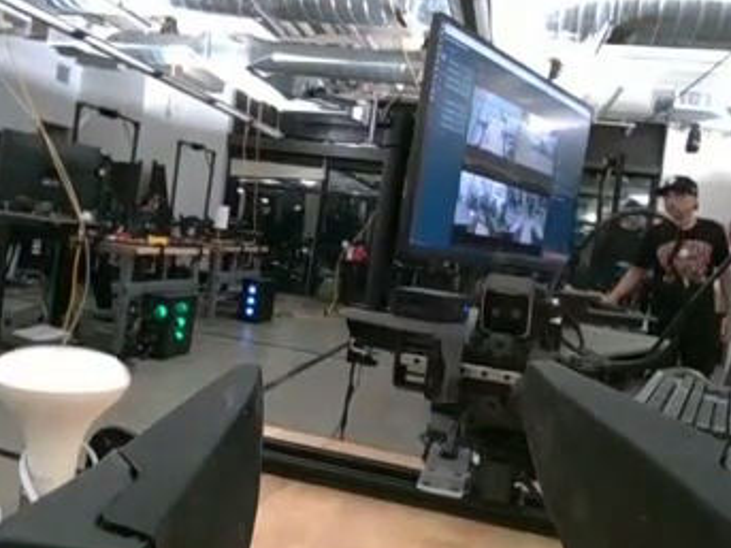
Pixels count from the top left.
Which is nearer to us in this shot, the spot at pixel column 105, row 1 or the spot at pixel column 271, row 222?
Looks like the spot at pixel column 105, row 1.
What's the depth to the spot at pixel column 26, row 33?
Looks like 5.53 metres.
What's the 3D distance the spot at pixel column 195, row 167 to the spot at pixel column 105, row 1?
Close to 1.58 metres.
